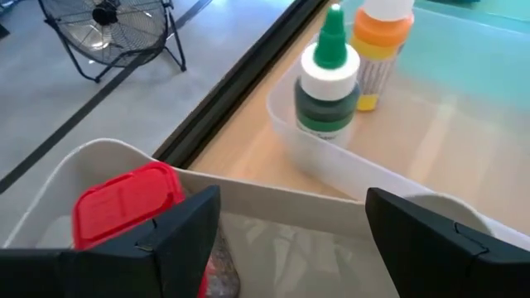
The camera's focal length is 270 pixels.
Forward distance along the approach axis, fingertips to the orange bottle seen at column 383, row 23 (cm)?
about 7.3 cm
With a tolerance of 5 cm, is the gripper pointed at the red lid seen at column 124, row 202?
no
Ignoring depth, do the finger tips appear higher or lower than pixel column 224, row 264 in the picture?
higher
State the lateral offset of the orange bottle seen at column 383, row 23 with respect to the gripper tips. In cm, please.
right: 5.7 cm
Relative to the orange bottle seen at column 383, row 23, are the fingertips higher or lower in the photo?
lower
